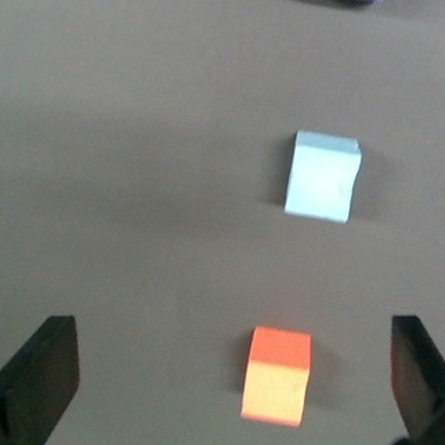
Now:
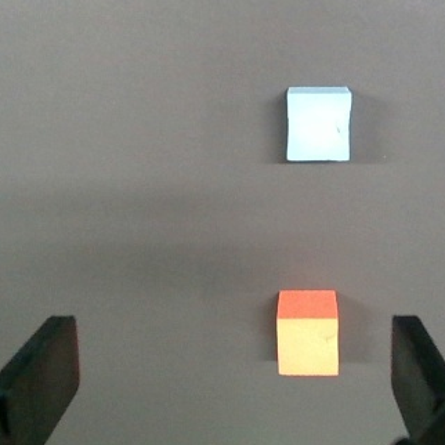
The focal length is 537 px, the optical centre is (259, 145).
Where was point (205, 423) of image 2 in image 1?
[160, 441]
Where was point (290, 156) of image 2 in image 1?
[289, 206]
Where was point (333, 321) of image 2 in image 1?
[304, 371]
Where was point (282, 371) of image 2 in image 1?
[245, 410]
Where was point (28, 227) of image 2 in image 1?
[10, 224]
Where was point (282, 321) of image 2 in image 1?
[253, 362]
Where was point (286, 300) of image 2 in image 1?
[261, 338]
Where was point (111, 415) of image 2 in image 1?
[67, 419]
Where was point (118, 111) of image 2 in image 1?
[119, 125]
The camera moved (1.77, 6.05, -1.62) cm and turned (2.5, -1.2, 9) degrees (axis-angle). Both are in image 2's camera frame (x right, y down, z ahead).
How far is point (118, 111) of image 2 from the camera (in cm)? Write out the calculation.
Match in image 1: (119, 125)
Lens distortion: small
Corrected for the turn = (119, 125) rotated by (-2.5, 1.2, -9) degrees = (131, 170)
Parallax in y = 170 - 111 = 59 px
Pixels from centre = 170 - 145 = 25 px
Depth = (focal length · move down - pixels from centre · move ahead) / parallax = (537 · 6.05 - 25 · (-1.62)) / 59 = (3248.85 - (-40.5)) / 59 = 3289.35 / 59 = 55.8 cm
